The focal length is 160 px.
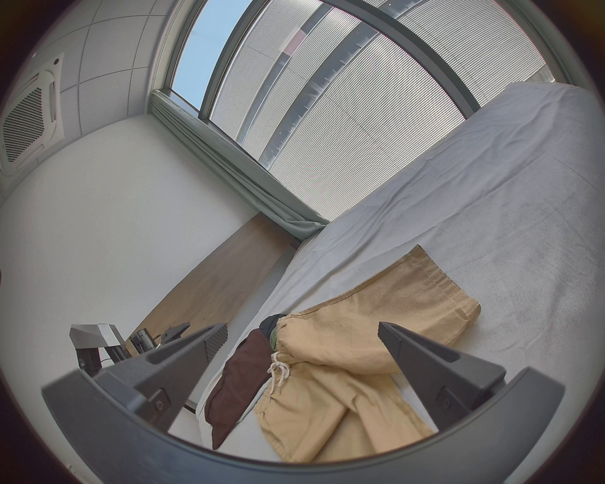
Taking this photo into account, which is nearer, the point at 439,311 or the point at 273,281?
the point at 439,311

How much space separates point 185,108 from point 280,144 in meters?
1.23

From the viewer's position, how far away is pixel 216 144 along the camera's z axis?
3.827 ft

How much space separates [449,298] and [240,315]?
3.499 ft

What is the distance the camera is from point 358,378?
0.20m

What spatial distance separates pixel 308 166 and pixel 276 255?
0.74 meters

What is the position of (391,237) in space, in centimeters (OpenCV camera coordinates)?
(26.9, -1.3, 45.2)

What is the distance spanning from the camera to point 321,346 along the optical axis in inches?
11.33

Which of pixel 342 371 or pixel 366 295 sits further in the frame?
pixel 366 295

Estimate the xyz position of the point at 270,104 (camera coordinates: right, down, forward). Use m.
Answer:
(-0.235, -1.031, 0.987)

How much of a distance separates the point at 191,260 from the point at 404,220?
117.9cm

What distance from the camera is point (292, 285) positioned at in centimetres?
83.1

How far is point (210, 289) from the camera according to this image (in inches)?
35.98

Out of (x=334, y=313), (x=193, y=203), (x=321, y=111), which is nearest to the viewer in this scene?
(x=334, y=313)

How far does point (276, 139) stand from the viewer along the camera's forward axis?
3.718 ft

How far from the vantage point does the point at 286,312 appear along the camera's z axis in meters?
0.63

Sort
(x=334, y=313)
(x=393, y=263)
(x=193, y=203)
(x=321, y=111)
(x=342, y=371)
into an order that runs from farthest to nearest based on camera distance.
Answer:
(x=193, y=203) > (x=321, y=111) > (x=334, y=313) > (x=393, y=263) > (x=342, y=371)

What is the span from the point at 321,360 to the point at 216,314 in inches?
33.33

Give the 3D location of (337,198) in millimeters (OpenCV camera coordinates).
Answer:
(266, -331, 1211)

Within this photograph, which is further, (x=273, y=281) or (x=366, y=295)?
(x=273, y=281)

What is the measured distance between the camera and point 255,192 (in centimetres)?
128.4

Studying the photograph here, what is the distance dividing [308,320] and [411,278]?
0.30m

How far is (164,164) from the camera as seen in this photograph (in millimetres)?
1125
